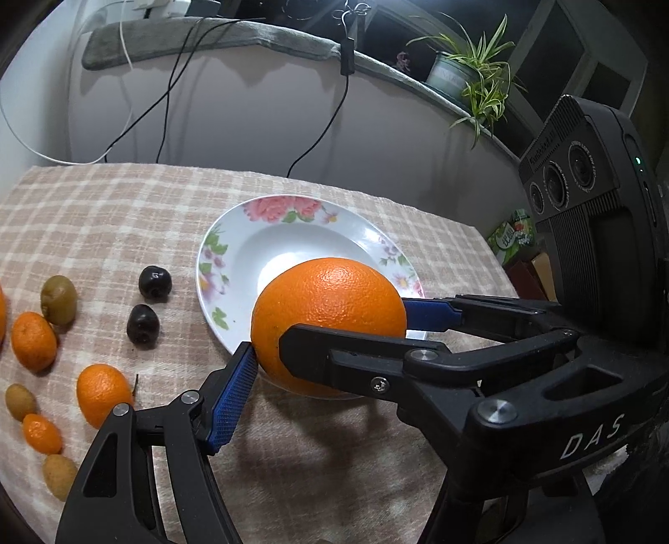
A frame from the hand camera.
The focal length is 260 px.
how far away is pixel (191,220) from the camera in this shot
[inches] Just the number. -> 8.2
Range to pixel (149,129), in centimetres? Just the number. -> 30.3
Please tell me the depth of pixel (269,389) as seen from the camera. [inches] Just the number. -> 5.7
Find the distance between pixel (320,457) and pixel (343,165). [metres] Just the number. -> 0.483
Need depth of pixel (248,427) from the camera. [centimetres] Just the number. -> 12.5
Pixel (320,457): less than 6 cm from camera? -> no
